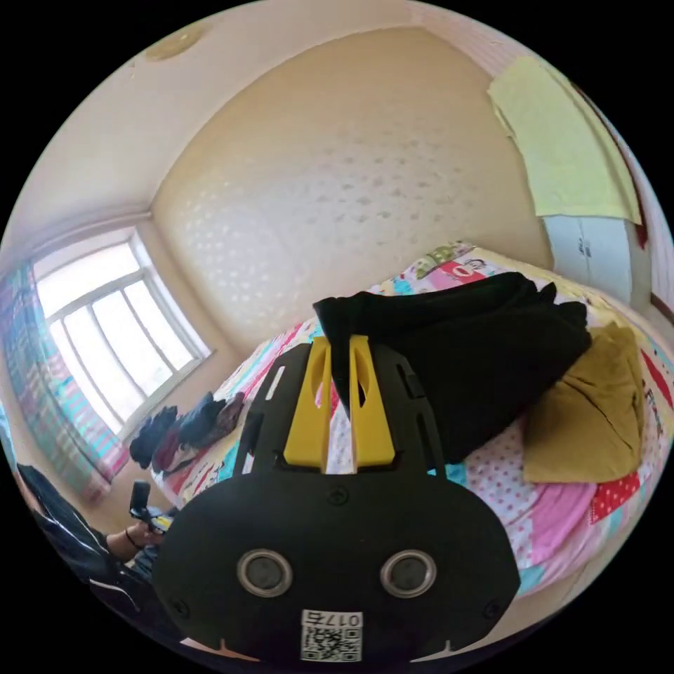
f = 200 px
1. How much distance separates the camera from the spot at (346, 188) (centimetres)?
128.6 centimetres
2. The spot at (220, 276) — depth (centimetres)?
195.8 centimetres
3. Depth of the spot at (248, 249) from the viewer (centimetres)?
173.0 centimetres
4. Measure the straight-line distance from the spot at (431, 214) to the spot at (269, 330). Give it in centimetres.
198.3 centimetres
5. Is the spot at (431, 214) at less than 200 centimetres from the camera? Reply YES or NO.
YES
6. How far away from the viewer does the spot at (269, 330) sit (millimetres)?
2186 millimetres
